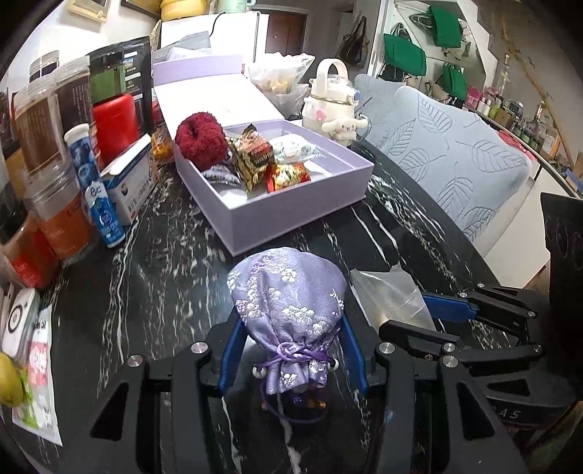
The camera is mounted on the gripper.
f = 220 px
The z-distance from the camera to the lavender box near <292, 215> is 0.244 metres.
Between the point at <186, 253> and the point at <324, 419>, the one more in the foreground is the point at <324, 419>.
The actual distance between the lavender box near <292, 215> and the point at <221, 358> is close to 0.189 metres.
Compared with the point at <215, 388>, the point at <445, 187> is farther from the lens by 0.352 metres.
Judging by eye, the point at <348, 279> is 0.219 metres from the camera.
From where the picture was taken, the point at <221, 358> is about 0.072 metres away.
The distance separating the point at <263, 133> and the point at <324, 419> is roughly 0.438 metres.
